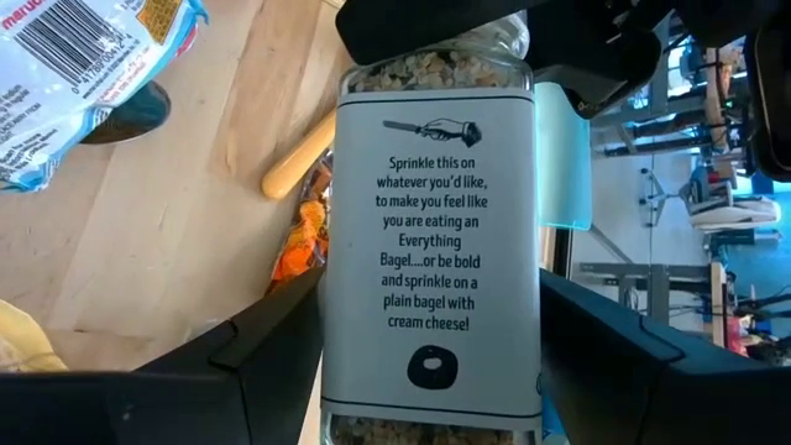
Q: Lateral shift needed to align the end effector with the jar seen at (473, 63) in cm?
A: 0.6 cm right
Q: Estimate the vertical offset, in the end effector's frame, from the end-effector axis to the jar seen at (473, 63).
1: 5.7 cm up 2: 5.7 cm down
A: 1
